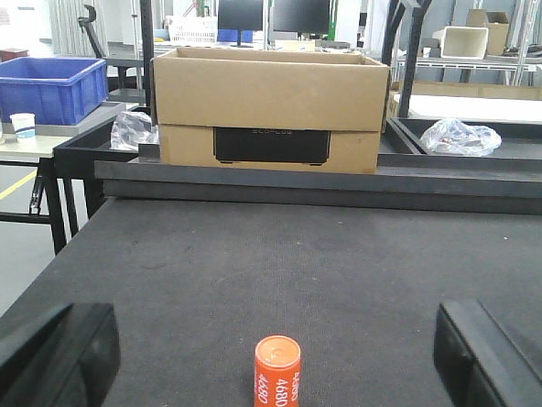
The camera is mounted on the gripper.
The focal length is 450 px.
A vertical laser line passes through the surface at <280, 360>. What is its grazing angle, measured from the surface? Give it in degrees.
88
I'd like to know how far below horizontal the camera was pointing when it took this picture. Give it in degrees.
24
